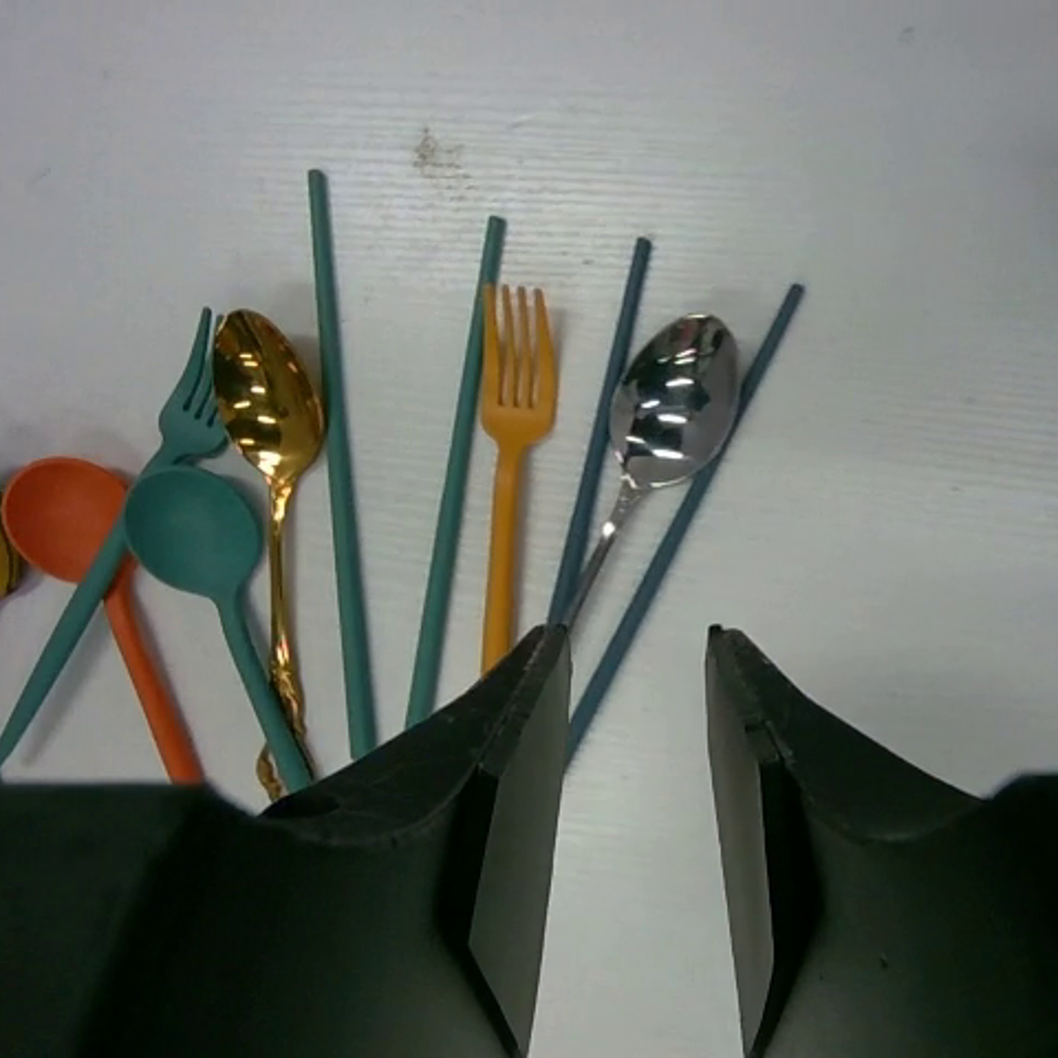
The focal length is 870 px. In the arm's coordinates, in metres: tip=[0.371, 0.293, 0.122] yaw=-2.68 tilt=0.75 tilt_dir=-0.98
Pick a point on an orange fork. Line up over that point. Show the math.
Orange fork: pixel (521, 373)
Spot straight below the gripper: (687, 551)
Gap right in the image ≈ -0.050 m
Gap up in the image ≈ 0.055 m
Image right, in the arm's axes = (cos(yaw), sin(yaw)) = (cos(-2.68), sin(-2.68)) = (-0.895, -0.445)
Image up, in the arm's axes = (-sin(yaw), cos(yaw)) = (0.445, -0.895)
Move = gap right × image right + gap up × image up = -0.050 × (-0.895, -0.445) + 0.055 × (0.445, -0.895) = (0.069, -0.027) m
New position = tip + move = (0.371, 0.293) + (0.069, -0.027) = (0.440, 0.266) m
Distance to move = √(0.069² + (-0.027)²) = 0.074 m
Lined up to begin with (within 0.02 m)? 0.074 ≥ 0.02, so no
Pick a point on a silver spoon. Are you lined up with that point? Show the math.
Silver spoon: pixel (677, 395)
Spot straight below the gripper: (687, 551)
Gap right in the image ≈ -0.001 m
Gap up in the image ≈ 0.046 m
Image right, in the arm's axes = (cos(yaw), sin(yaw)) = (cos(-2.68), sin(-2.68)) = (-0.895, -0.445)
Image up, in the arm's axes = (-sin(yaw), cos(yaw)) = (0.445, -0.895)
Move = gap right × image right + gap up × image up = -0.001 × (-0.895, -0.445) + 0.046 × (0.445, -0.895) = (0.021, -0.041) m
New position = tip + move = (0.371, 0.293) + (0.021, -0.041) = (0.392, 0.252) m
Distance to move = √(0.021² + (-0.041)²) = 0.046 m
Lined up (within 0.02 m)? 0.046 ≥ 0.02, so no
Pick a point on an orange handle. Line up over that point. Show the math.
Orange handle: pixel (164, 717)
Spot straight below the gripper: (687, 551)
Gap right in the image ≈ -0.176 m
Gap up in the image ≈ -0.057 m
Image right, in the arm's axes = (cos(yaw), sin(yaw)) = (cos(-2.68), sin(-2.68)) = (-0.895, -0.445)
Image up, in the arm's axes = (-sin(yaw), cos(yaw)) = (0.445, -0.895)
Move = gap right × image right + gap up × image up = -0.176 × (-0.895, -0.445) + (-0.057) × (0.445, -0.895) = (0.132, 0.129) m
New position = tip + move = (0.371, 0.293) + (0.132, 0.129) = (0.503, 0.422) m
Distance to move = √(0.132² + 0.129²) = 0.185 m
Lined up to begin with (within 0.02 m)? 0.185 ≥ 0.02, so no
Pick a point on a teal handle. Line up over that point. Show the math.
Teal handle: pixel (104, 567)
Spot straight below the gripper: (687, 551)
Gap right in the image ≈ -0.188 m
Gap up in the image ≈ -0.005 m
Image right, in the arm's axes = (cos(yaw), sin(yaw)) = (cos(-2.68), sin(-2.68)) = (-0.895, -0.445)
Image up, in the arm's axes = (-sin(yaw), cos(yaw)) = (0.445, -0.895)
Move = gap right × image right + gap up × image up = -0.188 × (-0.895, -0.445) + (-0.005) × (0.445, -0.895) = (0.166, 0.088) m
New position = tip + move = (0.371, 0.293) + (0.166, 0.088) = (0.537, 0.381) m
Distance to move = √(0.166² + 0.088²) = 0.188 m
Lined up to begin with (within 0.02 m)? 0.188 ≥ 0.02, so no
